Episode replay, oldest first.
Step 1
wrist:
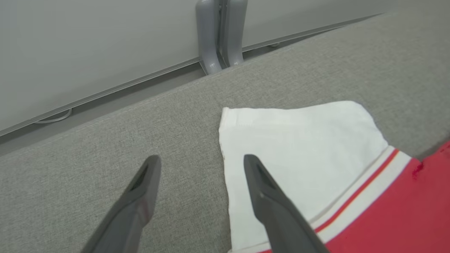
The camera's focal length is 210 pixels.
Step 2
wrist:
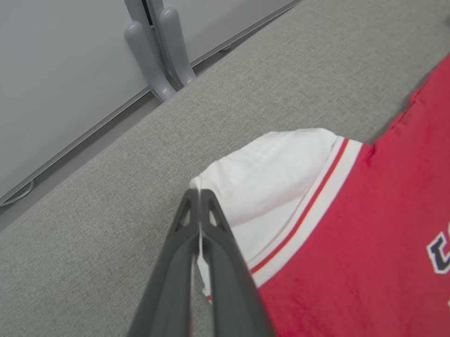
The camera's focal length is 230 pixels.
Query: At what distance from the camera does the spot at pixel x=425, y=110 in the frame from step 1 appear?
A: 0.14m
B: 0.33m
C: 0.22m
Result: C: 0.22m
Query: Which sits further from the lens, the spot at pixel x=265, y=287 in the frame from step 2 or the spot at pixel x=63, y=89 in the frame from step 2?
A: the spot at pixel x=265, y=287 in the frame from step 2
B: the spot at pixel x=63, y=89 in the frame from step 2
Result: B: the spot at pixel x=63, y=89 in the frame from step 2
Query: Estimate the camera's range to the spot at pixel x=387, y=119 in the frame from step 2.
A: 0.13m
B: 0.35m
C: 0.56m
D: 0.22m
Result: D: 0.22m
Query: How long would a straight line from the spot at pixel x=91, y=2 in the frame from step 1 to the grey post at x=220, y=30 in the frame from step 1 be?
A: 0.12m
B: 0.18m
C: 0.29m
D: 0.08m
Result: C: 0.29m
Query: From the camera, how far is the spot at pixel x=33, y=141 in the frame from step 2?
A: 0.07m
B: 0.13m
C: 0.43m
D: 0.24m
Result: C: 0.43m
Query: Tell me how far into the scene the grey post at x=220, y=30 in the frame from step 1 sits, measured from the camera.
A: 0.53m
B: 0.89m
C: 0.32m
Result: A: 0.53m
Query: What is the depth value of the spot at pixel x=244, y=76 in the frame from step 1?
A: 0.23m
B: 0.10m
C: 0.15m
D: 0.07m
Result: A: 0.23m
